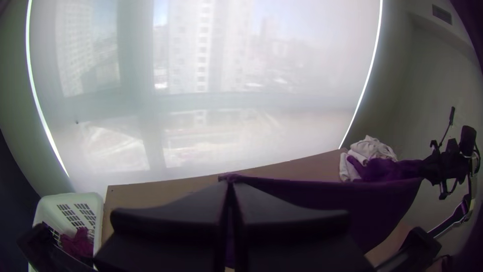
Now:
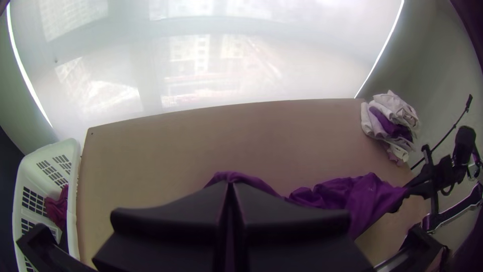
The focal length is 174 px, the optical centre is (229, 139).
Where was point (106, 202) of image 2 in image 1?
hidden
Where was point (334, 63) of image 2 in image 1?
[316, 119]
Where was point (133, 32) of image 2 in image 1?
[143, 104]
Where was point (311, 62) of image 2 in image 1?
[294, 123]
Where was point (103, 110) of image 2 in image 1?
[115, 165]
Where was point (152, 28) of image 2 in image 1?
[158, 102]
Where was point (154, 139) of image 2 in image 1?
[163, 197]
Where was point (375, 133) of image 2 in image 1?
[351, 179]
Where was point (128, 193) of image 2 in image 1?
hidden
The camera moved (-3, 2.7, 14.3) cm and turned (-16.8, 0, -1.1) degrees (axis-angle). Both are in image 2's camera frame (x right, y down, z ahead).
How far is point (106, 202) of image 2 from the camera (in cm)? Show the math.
In image 1: hidden, so can't triangulate
Depth: about 29.8 cm
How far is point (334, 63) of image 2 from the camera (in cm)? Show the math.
In image 1: (316, 119)
Lens distortion: too large to triangulate
Depth: about 74.5 cm
